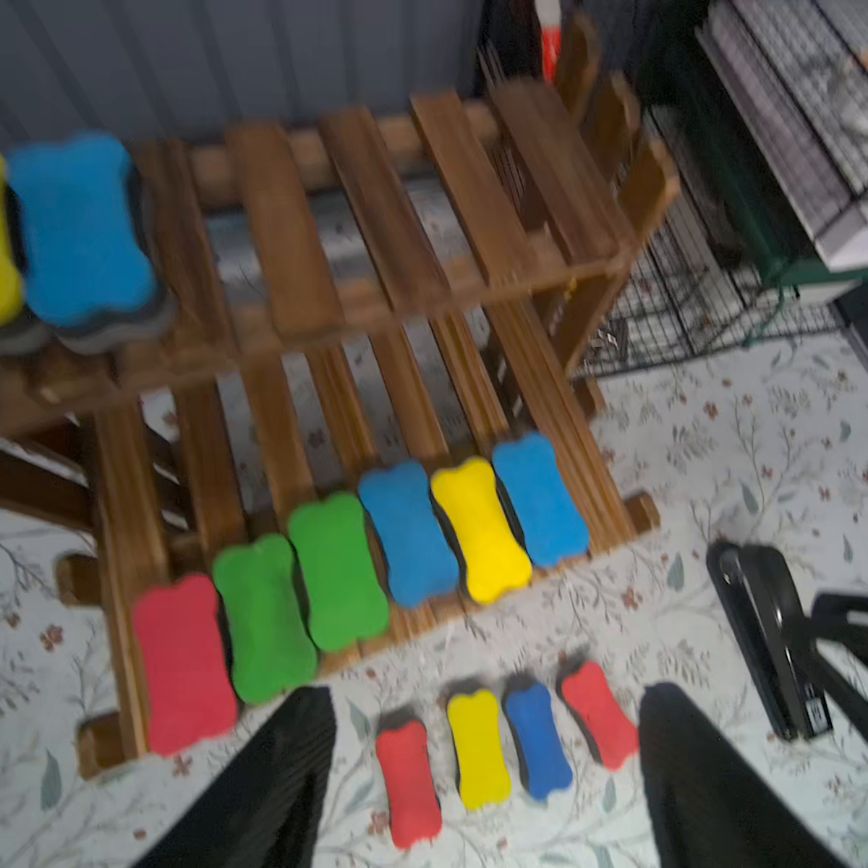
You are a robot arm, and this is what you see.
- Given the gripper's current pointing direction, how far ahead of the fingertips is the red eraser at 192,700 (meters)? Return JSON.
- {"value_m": 0.083}
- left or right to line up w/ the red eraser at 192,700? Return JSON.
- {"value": "left"}
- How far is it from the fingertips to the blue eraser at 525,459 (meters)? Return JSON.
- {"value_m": 0.191}
